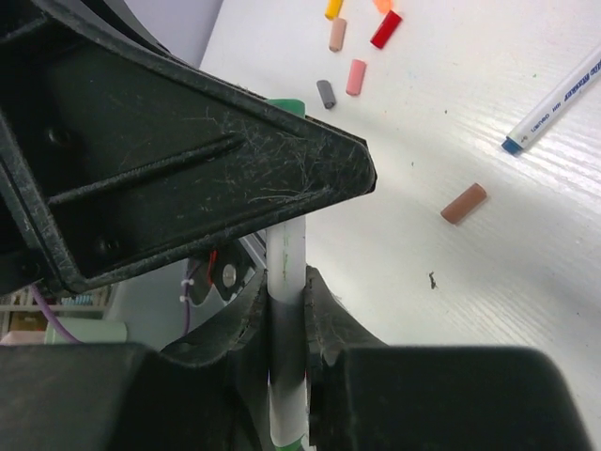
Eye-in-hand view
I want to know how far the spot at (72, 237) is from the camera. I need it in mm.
96 mm.

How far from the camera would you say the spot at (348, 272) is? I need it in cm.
32.8 cm.

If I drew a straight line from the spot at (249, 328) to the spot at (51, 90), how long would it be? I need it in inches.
3.1 in.

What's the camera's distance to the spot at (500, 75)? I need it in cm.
24.6 cm.

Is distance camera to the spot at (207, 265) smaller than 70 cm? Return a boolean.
True

